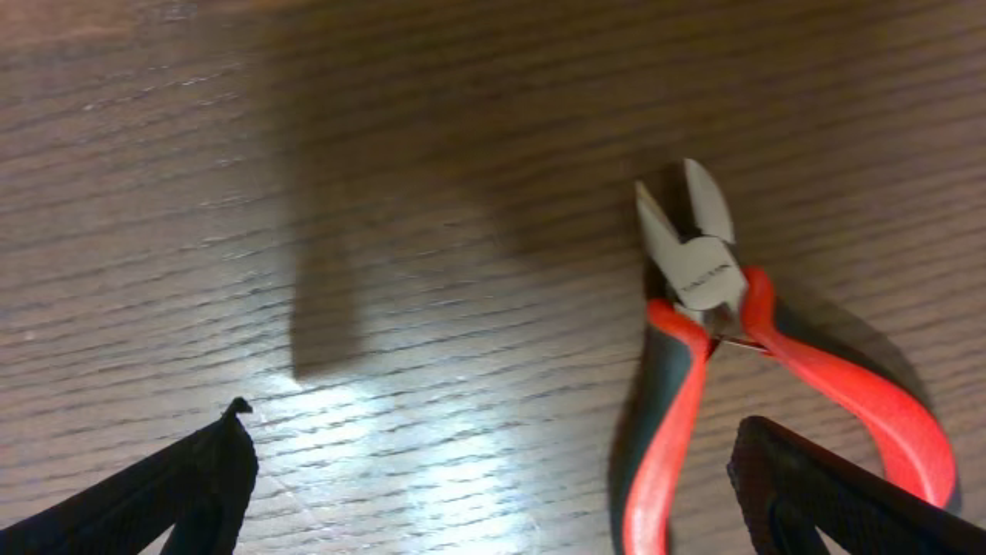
Prompt: If the handle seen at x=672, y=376 swapped spots with whatever lies at the centre of the frame, would the handle head left or right?
Response: Left

Prompt: On which side should I place a label so it stays clear of the handle, right or left?
Response: Left

